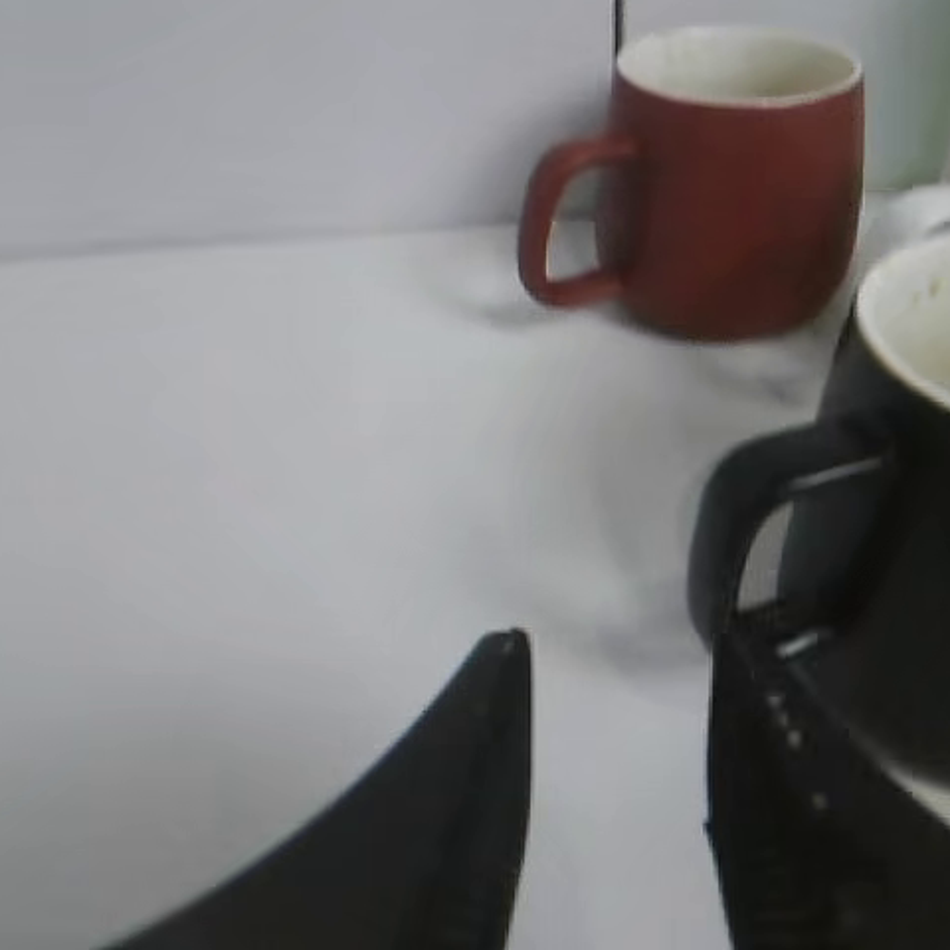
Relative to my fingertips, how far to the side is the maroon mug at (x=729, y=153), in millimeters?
Around 35 millimeters to the right.

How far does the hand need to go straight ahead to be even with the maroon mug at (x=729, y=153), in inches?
Around 7.9 inches forward.

